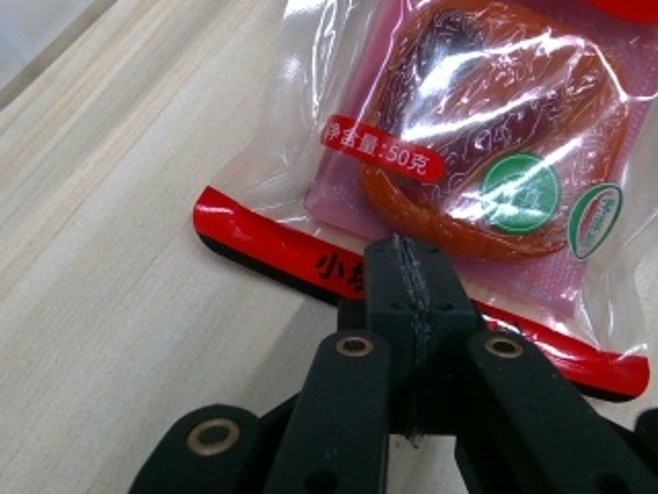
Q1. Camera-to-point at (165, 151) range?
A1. roughly 5.1 inches

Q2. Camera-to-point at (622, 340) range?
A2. roughly 4.4 inches

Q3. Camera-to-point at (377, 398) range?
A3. roughly 2.3 inches

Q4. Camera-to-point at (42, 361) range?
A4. roughly 4.3 inches

